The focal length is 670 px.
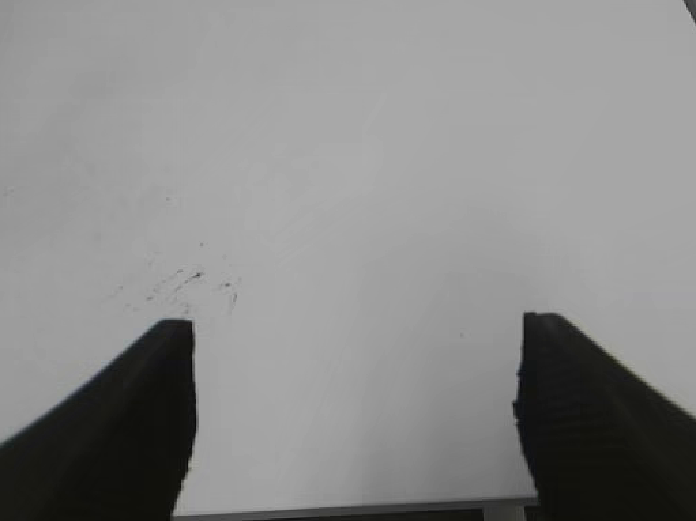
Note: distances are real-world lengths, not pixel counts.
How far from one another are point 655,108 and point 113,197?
369 millimetres

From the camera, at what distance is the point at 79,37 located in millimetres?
546

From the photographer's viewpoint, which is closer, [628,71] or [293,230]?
[293,230]

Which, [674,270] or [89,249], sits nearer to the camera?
[674,270]

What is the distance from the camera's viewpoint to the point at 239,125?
47.4 centimetres

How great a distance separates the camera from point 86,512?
0.260ft

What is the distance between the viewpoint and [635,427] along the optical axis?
0.268ft

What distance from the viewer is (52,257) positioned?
1.399ft

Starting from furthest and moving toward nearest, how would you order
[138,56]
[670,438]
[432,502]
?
[138,56] → [432,502] → [670,438]

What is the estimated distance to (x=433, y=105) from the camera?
467 mm

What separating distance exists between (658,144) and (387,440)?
26.0 centimetres

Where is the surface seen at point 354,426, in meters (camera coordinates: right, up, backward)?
(0.004, -0.085, -0.349)

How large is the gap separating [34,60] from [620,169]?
449mm

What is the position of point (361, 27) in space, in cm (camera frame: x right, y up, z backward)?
(1.1, 18.4, -51.9)

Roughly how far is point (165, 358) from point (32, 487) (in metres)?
0.033

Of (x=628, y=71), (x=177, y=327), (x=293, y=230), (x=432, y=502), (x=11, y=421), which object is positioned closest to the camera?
(x=177, y=327)

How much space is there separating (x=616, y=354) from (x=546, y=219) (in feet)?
0.303

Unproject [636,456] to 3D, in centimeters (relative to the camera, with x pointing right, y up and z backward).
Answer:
(3.2, -2.2, -7.6)

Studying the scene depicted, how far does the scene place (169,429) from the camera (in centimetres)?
10.7

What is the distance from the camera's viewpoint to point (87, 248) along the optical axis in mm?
428

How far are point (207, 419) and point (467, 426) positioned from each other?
135 millimetres

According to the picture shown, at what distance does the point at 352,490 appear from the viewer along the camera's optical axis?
33.2cm

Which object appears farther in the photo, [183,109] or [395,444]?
[183,109]
